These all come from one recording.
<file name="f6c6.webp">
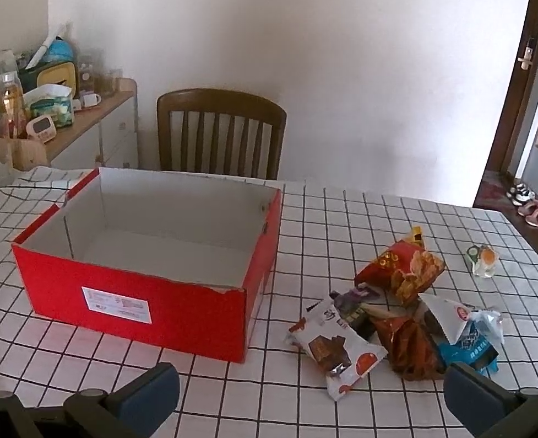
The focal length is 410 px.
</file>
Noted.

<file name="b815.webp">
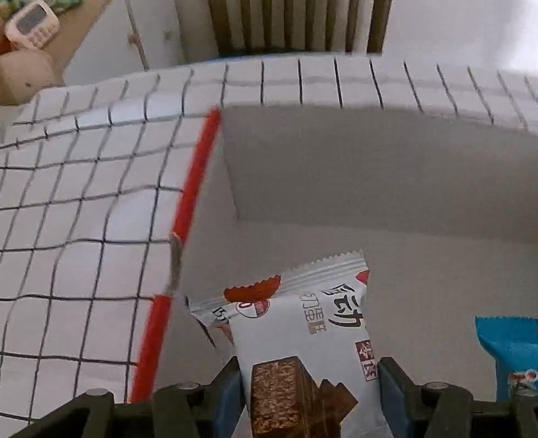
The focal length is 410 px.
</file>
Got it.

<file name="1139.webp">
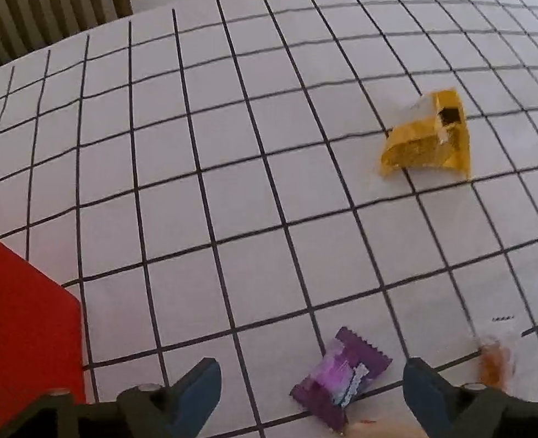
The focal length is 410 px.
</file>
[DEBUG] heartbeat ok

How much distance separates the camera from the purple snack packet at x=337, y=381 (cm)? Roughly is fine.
16
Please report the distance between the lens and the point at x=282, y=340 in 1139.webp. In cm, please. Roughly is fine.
18
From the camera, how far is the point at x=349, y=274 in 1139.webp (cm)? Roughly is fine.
20
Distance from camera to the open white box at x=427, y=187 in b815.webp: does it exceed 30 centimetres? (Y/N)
N
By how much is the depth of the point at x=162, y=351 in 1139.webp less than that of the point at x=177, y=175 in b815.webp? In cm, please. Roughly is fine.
14
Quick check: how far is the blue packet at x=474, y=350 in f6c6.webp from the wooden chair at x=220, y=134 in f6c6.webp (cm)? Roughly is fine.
110
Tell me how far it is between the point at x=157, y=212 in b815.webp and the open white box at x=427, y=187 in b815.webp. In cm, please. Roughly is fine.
19
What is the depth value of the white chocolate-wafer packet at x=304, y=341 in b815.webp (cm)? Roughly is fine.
11
